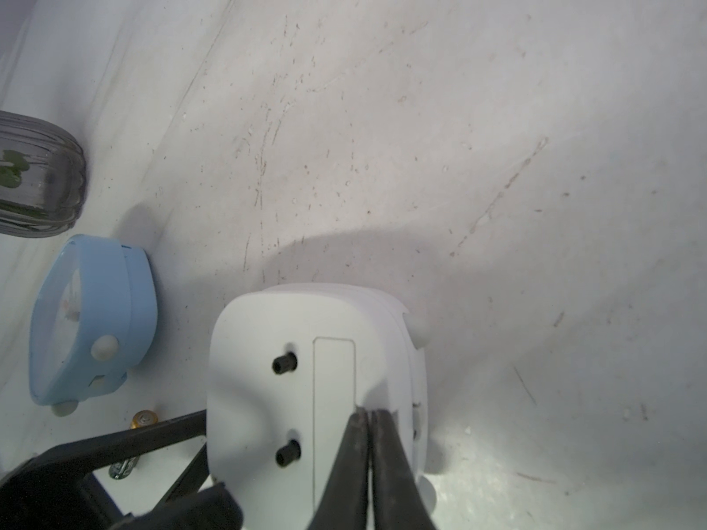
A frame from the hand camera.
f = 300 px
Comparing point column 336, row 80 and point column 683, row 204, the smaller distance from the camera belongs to point column 683, row 204.
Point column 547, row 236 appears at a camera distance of eleven centimetres.
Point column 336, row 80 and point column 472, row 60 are seven centimetres apart.
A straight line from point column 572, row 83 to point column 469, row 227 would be six centimetres long.
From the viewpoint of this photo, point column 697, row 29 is nine centimetres away.
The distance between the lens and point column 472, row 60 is twelve centimetres.
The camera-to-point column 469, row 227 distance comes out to twelve centimetres.
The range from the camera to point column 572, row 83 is ten centimetres.
